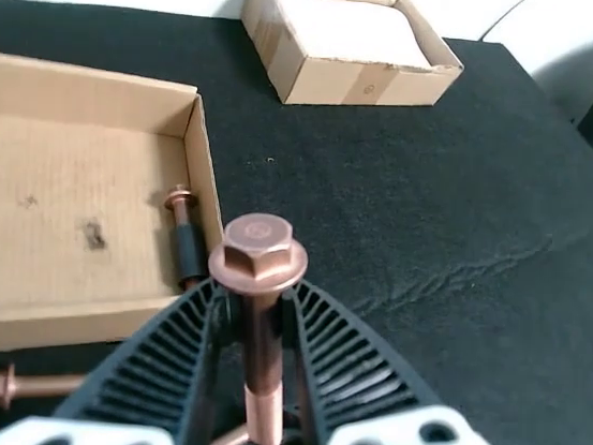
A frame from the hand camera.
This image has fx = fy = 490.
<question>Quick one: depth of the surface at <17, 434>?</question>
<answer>2.9 inches</answer>
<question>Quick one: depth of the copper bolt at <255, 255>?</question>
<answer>4.2 inches</answer>
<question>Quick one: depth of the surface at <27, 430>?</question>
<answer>2.9 inches</answer>
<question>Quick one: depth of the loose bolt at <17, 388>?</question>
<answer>9.3 inches</answer>
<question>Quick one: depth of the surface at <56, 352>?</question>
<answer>10.2 inches</answer>
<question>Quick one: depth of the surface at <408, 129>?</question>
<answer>18.5 inches</answer>
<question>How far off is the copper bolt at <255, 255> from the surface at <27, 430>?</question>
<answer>2.0 inches</answer>
